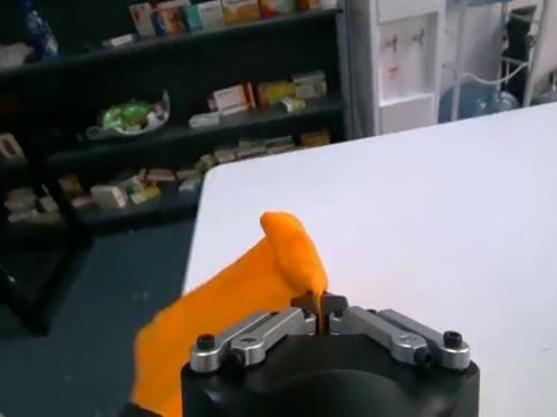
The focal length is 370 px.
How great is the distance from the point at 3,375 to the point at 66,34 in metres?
1.407

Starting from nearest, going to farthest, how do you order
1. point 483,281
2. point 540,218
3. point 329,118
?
point 483,281 < point 540,218 < point 329,118

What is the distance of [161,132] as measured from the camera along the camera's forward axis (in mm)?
1709

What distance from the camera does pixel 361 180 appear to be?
0.529 meters

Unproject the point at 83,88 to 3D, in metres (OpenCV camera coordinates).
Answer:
(-0.905, -0.556, 1.780)

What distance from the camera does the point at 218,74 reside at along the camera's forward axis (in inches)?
69.58

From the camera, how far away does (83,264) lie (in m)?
1.883

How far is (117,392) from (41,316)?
0.535 metres

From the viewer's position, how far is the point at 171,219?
205.9 centimetres

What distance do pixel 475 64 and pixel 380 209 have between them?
1782 millimetres

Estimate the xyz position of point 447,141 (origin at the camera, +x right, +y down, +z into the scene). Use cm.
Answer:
(26.5, -10.6, 56.9)

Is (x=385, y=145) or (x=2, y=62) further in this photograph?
(x=2, y=62)

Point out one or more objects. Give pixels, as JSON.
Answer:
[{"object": "T-shirt", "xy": [262, 283]}]

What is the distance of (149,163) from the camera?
6.756 feet

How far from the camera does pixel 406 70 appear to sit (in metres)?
1.504

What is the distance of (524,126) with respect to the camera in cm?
56.1

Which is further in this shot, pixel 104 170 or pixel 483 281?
pixel 104 170

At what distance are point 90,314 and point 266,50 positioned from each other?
138.9 centimetres
